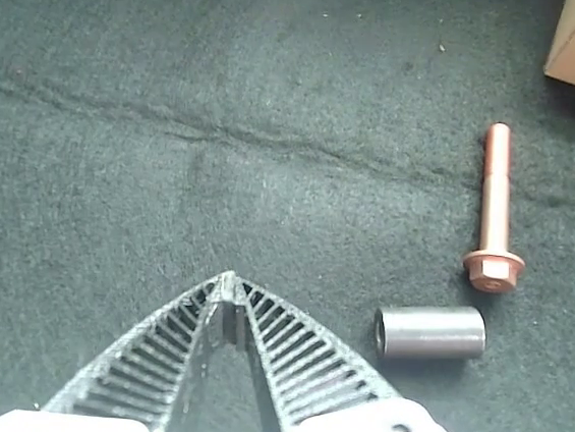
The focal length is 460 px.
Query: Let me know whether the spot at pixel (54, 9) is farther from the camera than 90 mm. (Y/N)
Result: Y
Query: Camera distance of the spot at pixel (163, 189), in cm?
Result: ~18.1 cm
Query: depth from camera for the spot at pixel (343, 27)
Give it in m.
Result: ~0.219 m
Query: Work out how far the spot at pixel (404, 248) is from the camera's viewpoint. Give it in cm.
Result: ~17.6 cm
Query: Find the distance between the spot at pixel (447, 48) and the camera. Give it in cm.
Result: ~21.8 cm
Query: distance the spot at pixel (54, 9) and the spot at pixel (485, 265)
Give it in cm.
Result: ~21.8 cm
